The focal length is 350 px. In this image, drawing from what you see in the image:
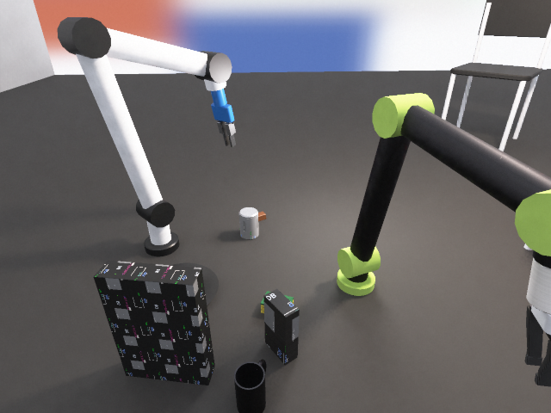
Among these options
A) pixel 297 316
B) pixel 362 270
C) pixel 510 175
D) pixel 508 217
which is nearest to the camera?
pixel 510 175

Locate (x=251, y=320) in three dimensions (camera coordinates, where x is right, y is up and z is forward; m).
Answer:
(-0.069, -0.332, 1.029)

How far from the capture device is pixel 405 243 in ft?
4.477

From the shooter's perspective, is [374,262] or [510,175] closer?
[510,175]

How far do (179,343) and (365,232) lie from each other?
564mm

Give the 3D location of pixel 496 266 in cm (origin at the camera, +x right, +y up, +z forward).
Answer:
(77.4, -21.0, 124.0)

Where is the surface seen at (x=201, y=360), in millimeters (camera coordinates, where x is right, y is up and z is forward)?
(-168, -351, 806)

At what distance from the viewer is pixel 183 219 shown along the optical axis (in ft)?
4.996

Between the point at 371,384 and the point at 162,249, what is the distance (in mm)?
820

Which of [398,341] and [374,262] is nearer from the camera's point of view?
[398,341]

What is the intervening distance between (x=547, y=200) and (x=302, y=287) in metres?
0.770

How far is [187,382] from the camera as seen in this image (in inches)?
33.68

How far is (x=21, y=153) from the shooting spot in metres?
2.236

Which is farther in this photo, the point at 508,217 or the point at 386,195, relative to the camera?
the point at 508,217

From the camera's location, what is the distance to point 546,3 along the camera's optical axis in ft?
6.866

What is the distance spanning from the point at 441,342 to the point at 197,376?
647 millimetres

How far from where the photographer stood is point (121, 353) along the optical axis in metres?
0.832

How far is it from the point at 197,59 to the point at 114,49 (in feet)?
0.856

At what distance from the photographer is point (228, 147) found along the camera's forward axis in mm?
2316

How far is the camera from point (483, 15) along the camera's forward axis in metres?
2.316

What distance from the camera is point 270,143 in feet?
7.828

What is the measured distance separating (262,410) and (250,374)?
0.079 m

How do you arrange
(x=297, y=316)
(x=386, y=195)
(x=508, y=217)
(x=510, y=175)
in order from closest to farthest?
(x=510, y=175), (x=297, y=316), (x=386, y=195), (x=508, y=217)
